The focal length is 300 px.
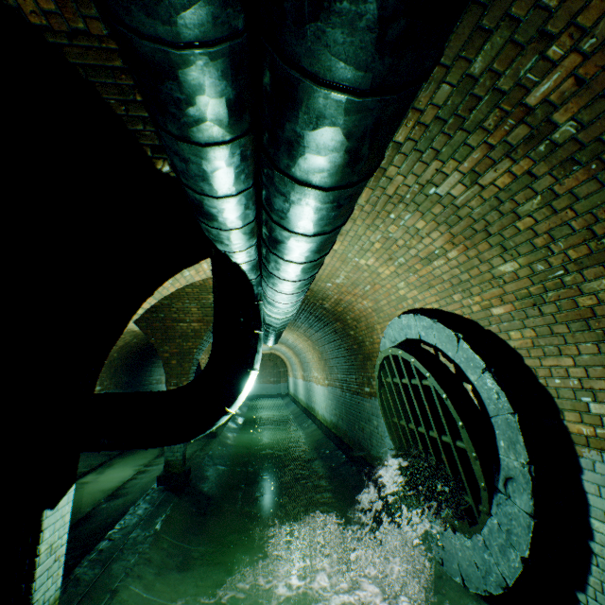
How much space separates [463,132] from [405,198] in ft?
2.79

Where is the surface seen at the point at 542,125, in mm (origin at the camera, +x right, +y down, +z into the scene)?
(1458, -1078, 1840)

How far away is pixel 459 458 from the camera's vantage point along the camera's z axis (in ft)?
11.8

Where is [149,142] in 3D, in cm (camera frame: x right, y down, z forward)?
(-109, -114, 216)

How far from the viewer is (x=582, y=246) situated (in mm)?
2152

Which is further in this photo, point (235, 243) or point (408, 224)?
point (408, 224)

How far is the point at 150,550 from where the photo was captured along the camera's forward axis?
4566mm

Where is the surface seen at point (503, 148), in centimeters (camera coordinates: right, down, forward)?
(138, -106, 208)

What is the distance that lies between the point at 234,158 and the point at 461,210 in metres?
2.05

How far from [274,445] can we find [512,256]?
12076 mm

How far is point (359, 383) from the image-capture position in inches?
323

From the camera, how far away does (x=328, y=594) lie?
13.8 feet

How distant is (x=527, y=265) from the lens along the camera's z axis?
2594 mm

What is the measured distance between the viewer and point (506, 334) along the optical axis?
10.3 feet

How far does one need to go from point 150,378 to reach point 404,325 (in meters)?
18.4

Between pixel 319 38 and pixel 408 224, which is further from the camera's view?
pixel 408 224

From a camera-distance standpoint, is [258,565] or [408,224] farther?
[258,565]

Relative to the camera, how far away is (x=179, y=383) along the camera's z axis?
7637 millimetres

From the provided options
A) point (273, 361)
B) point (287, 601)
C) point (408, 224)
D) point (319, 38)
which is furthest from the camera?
point (273, 361)

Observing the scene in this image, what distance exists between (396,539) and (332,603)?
1456 mm

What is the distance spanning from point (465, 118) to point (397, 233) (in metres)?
1.52

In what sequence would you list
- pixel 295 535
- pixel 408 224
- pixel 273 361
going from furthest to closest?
pixel 273 361
pixel 295 535
pixel 408 224

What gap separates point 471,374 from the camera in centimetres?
337
